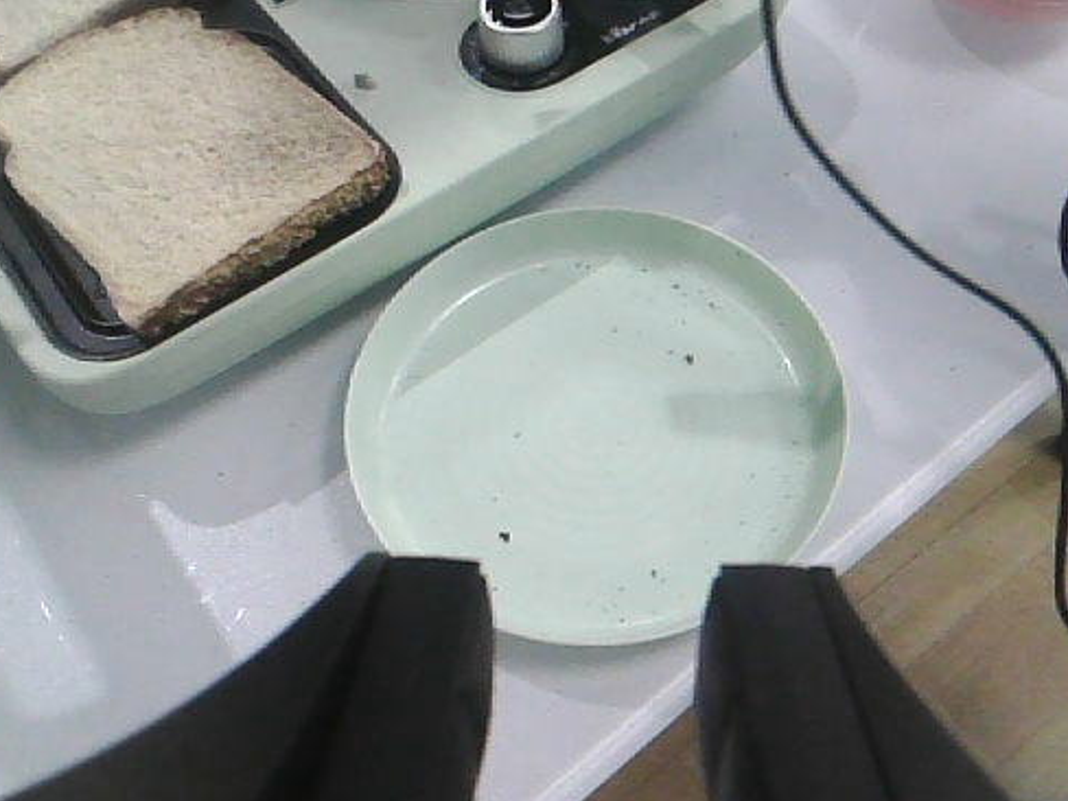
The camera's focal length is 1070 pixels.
- How wide does the bread located at (158,138) measure? Use centimeters. Leave out the unit.
= 10.2
